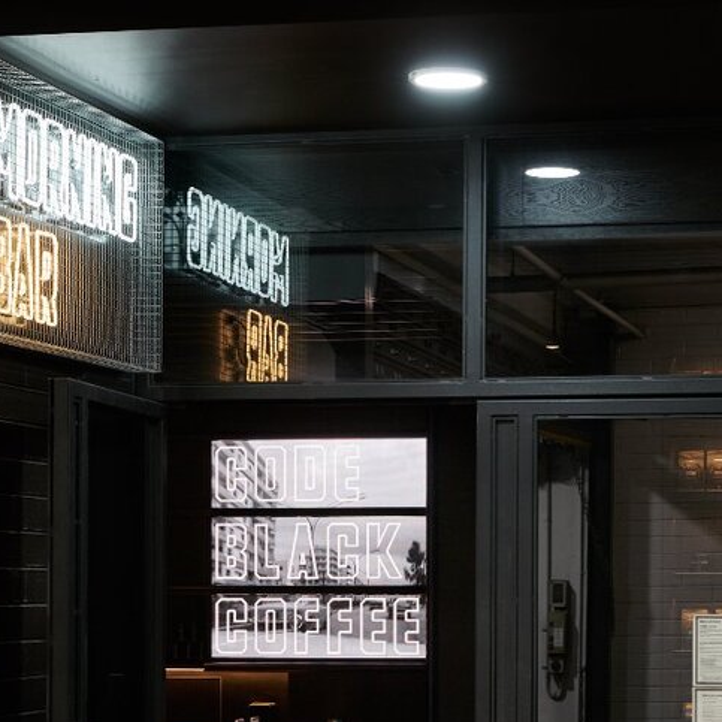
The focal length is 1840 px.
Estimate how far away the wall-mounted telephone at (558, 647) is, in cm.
578.5
